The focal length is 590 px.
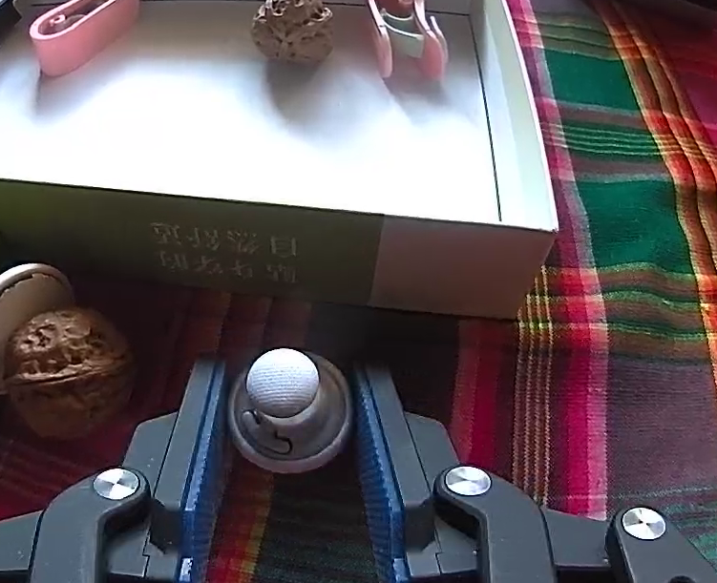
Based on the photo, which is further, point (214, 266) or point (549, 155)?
point (549, 155)

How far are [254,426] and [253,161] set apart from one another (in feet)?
0.301

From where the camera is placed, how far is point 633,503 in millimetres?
123

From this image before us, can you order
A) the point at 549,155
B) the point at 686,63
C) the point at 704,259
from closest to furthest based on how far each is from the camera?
the point at 704,259 < the point at 549,155 < the point at 686,63

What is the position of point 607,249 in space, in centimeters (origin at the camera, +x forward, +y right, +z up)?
(16.2, 7.3, 1.1)

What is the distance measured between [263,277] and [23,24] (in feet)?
0.609

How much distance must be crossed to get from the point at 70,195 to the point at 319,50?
10.6 cm

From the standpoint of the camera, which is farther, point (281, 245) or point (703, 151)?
point (703, 151)

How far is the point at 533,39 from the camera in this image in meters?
0.223

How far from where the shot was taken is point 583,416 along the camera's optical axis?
0.135m

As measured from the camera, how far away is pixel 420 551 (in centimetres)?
7.7

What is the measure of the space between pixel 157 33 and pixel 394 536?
0.207 m

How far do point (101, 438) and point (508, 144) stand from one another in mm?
134

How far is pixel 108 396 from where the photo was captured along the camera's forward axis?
115 mm

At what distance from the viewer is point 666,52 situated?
227mm

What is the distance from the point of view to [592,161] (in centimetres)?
18.3

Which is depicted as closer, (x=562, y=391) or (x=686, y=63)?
(x=562, y=391)

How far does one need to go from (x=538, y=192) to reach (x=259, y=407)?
0.078m

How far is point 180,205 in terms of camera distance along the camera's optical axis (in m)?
0.119

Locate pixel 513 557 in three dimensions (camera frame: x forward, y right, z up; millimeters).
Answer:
(70, 21, -35)

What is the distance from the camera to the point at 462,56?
206 millimetres

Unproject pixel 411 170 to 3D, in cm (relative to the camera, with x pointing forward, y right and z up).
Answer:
(17.3, 1.6, 3.6)

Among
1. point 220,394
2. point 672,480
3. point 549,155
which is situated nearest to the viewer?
point 220,394
